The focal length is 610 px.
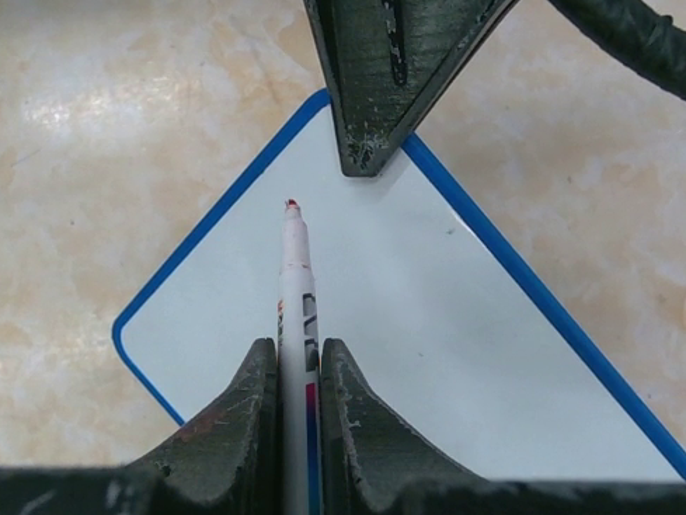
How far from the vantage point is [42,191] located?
36.0 centimetres

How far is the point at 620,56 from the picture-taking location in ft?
0.33

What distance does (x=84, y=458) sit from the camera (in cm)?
34.4

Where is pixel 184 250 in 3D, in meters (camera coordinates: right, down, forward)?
(-0.073, -0.003, 0.277)

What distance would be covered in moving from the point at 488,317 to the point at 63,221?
266 mm

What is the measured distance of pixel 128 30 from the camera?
1.249ft

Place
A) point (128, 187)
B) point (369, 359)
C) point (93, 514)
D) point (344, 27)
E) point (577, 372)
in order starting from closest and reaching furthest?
point (93, 514) < point (344, 27) < point (577, 372) < point (369, 359) < point (128, 187)

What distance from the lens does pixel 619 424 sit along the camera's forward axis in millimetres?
203

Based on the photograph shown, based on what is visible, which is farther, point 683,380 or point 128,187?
point 683,380

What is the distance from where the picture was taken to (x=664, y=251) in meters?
0.42

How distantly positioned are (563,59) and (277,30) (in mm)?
198

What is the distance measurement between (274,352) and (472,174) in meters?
0.31

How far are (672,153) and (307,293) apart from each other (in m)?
0.38

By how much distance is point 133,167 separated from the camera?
1.214 ft

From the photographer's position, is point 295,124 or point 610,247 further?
point 610,247

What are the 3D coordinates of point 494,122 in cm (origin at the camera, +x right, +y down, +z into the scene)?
(10.1, -9.0, 41.2)

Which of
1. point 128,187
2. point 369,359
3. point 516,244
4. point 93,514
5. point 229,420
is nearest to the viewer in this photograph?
point 93,514

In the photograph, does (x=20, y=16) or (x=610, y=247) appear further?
(x=610, y=247)

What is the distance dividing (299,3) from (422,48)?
0.833ft

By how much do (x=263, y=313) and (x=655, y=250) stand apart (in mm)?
291

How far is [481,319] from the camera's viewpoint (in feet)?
0.71

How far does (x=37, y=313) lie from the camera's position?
35.0 centimetres

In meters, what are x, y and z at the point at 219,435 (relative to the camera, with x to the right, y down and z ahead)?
(-0.017, 0.024, 0.082)
